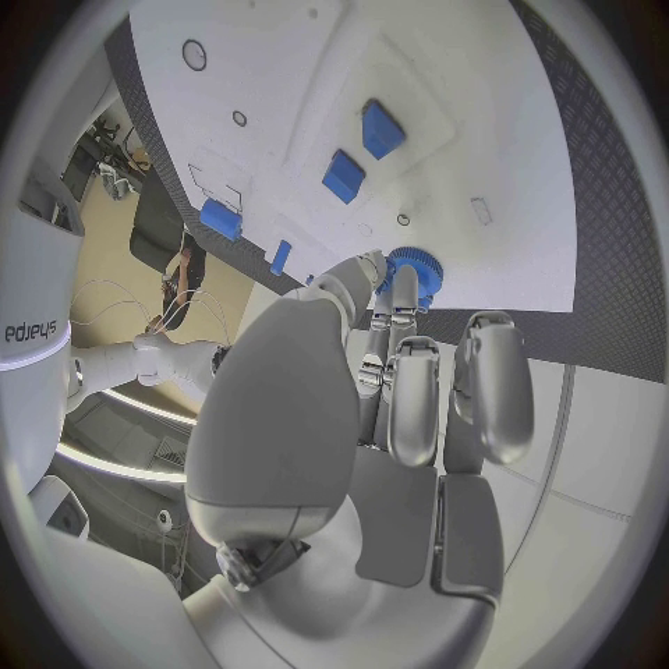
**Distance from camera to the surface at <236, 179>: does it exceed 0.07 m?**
yes

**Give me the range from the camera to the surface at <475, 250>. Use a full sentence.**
The z-distance from the camera to the surface at <475, 250> is 0.119 m.

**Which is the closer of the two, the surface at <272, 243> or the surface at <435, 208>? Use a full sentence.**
Of the two, the surface at <272, 243> and the surface at <435, 208>, the one nearest the camera is the surface at <435, 208>.

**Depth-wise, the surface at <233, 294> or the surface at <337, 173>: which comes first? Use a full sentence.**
Comparing the surface at <233, 294> and the surface at <337, 173>, the smaller distance from the camera belongs to the surface at <337, 173>.

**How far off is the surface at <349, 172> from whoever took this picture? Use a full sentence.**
The surface at <349, 172> is at a depth of 0.100 m.

